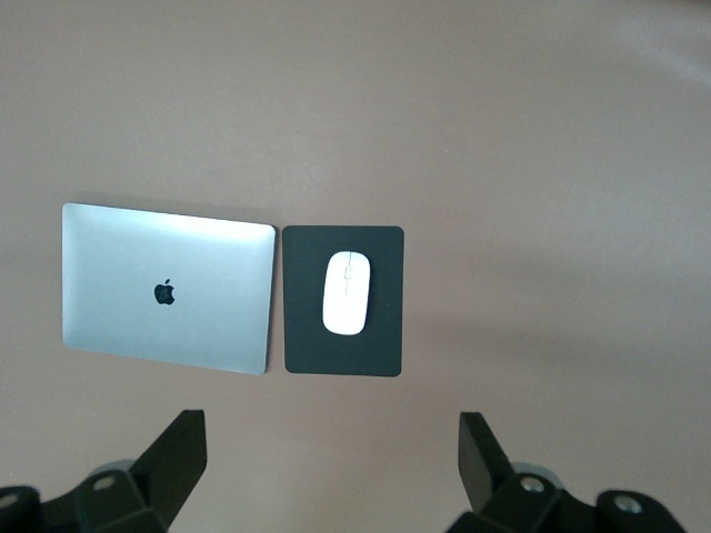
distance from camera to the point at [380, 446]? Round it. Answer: 0.62 m
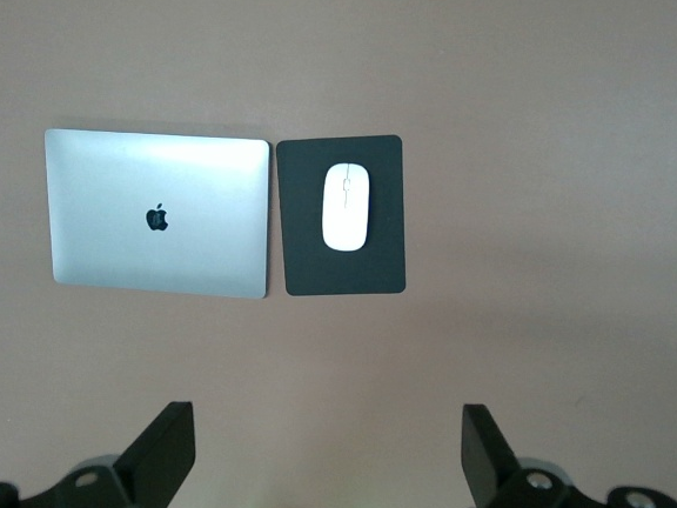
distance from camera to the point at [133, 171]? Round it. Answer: 0.61 m
